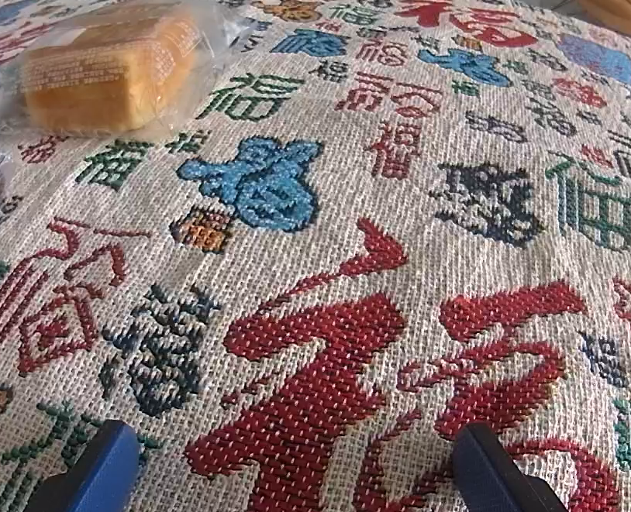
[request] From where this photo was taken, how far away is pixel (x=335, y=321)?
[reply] About 142 mm.
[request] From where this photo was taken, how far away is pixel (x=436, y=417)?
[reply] About 121 mm.
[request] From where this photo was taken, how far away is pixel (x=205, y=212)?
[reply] About 174 mm.
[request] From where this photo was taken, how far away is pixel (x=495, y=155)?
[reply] About 199 mm.
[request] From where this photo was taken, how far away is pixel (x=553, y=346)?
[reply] About 137 mm.
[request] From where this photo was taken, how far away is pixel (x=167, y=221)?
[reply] About 168 mm.
